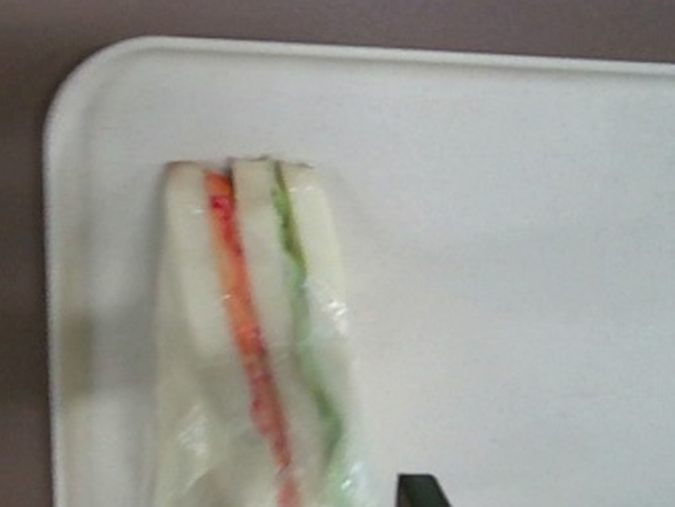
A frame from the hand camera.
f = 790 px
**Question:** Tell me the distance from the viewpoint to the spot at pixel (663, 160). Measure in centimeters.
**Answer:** The spot at pixel (663, 160) sits 27.9 cm from the camera.

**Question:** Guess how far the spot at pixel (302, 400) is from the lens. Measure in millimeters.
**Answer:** From the lens, the spot at pixel (302, 400) is about 240 mm away.

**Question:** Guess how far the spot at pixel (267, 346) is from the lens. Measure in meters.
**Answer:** Along the camera's viewing axis, the spot at pixel (267, 346) is 0.244 m out.

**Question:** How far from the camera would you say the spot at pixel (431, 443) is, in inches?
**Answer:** The spot at pixel (431, 443) has a depth from the camera of 11.7 in.

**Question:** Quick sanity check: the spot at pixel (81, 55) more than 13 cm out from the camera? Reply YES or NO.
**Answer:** YES

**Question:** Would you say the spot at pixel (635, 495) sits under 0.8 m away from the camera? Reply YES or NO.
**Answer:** YES

